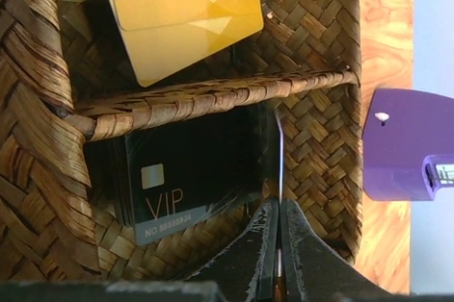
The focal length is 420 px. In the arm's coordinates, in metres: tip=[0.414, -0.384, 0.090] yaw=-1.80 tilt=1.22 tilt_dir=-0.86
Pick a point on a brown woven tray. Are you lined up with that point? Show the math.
Brown woven tray: pixel (13, 88)
Spot straight below the gripper: (178, 198)
Offset right in the image ≈ -0.085 m
Offset up in the image ≈ 0.033 m
Image right, in the arm's axes = (cos(yaw), sin(yaw)) = (cos(-1.80), sin(-1.80)) = (-0.227, -0.974)
Image up, in the arm's axes = (-sin(yaw), cos(yaw)) = (0.974, -0.227)
Move = offset right × image right + offset up × image up = -0.085 × (-0.227, -0.974) + 0.033 × (0.974, -0.227) = (0.051, 0.075) m
New position = tip + move = (0.414, -0.384) + (0.051, 0.075) = (0.465, -0.309) m
Length of the move = √(0.051² + 0.075²) = 0.091 m
Lined up (within 0.02 m)? 0.091 ≥ 0.02, so no
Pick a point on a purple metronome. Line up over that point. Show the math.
Purple metronome: pixel (441, 141)
Spot straight below the gripper: (178, 198)
Offset right in the image ≈ 0.296 m
Offset up in the image ≈ 0.029 m
Image right, in the arm's axes = (cos(yaw), sin(yaw)) = (cos(-1.80), sin(-1.80)) = (-0.227, -0.974)
Image up, in the arm's axes = (-sin(yaw), cos(yaw)) = (0.974, -0.227)
Move = offset right × image right + offset up × image up = 0.296 × (-0.227, -0.974) + 0.029 × (0.974, -0.227) = (-0.039, -0.295) m
New position = tip + move = (0.414, -0.384) + (-0.039, -0.295) = (0.375, -0.679) m
Length of the move = √((-0.039)² + (-0.295)²) = 0.298 m
Lined up to begin with (within 0.02 m)? 0.298 ≥ 0.02, so no
